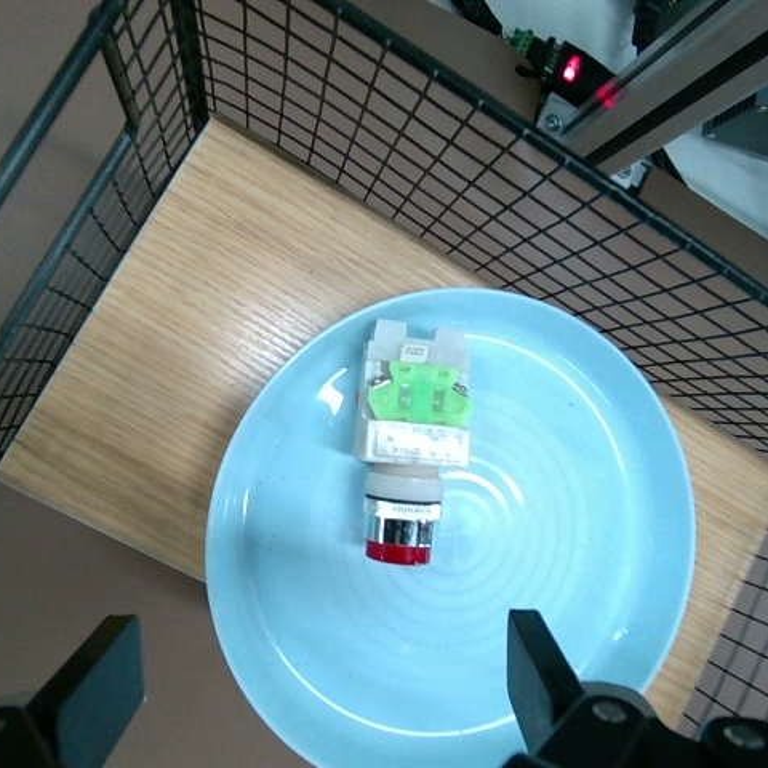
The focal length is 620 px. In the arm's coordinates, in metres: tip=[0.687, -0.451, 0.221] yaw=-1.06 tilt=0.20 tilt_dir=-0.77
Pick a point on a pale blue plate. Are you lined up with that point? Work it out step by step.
Pale blue plate: pixel (370, 663)
Going straight down, the gripper lands at: (305, 555)
Error right in the picture ≈ 0.023 m
Error up in the picture ≈ -0.041 m
Picture right, in the arm's axes = (cos(yaw), sin(yaw)) = (cos(-1.06), sin(-1.06)) = (0.489, -0.872)
Picture up, in the arm's axes = (-sin(yaw), cos(yaw)) = (0.872, 0.489)
Move = error right × picture right + error up × picture up = 0.023 × (0.489, -0.872) + (-0.041) × (0.872, 0.489) = (-0.025, -0.040) m
Goal = tip + move = (0.687, -0.451) + (-0.025, -0.040) = (0.662, -0.491) m
Distance to move = √((-0.025)² + (-0.040)²) = 0.047 m
Lined up (within 0.02 m)? 0.047 ≥ 0.02, so no
